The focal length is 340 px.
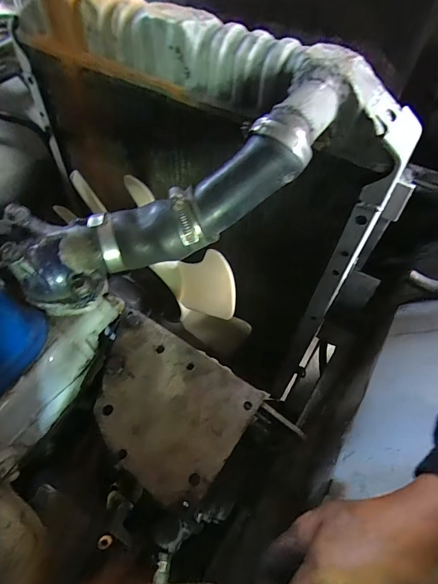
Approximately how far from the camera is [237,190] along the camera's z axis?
0.988 feet

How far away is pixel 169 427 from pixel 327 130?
1.108 feet

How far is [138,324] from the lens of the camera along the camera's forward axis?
418mm

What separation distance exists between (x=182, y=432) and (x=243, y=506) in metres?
0.249

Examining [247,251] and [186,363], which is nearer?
[186,363]

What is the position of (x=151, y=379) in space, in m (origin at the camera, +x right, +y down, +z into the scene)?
(-0.076, 0.098, 0.382)

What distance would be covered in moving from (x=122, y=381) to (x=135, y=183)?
24.9cm

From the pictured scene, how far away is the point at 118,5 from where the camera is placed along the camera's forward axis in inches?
15.58

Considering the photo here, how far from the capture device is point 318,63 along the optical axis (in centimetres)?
31.5

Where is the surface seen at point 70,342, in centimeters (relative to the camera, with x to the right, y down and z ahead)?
(-14.0, 4.8, 32.3)

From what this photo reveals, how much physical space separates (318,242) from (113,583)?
422 millimetres

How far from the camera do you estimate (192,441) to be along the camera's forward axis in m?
0.348

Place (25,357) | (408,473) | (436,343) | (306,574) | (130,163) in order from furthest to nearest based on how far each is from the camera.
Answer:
1. (130,163)
2. (436,343)
3. (408,473)
4. (25,357)
5. (306,574)

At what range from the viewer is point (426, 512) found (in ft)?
0.620

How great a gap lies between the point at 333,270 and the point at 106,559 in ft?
1.337

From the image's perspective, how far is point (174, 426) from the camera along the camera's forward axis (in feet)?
1.167

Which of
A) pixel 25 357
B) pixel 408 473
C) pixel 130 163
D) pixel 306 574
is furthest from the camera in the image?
pixel 130 163

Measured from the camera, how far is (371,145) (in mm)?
326

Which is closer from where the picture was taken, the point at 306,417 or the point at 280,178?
the point at 280,178

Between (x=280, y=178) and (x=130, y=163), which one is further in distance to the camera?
(x=130, y=163)

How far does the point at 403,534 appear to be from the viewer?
0.185 metres

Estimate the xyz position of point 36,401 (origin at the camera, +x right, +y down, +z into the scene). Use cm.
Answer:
(-17.1, 10.2, 32.0)

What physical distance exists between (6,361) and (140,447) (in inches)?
5.91
